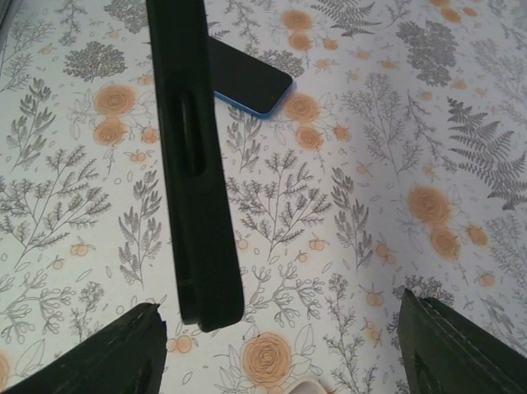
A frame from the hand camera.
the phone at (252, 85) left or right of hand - left
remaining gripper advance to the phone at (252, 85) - 0.345 m
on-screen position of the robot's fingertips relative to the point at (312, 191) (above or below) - below
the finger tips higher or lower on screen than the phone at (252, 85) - lower
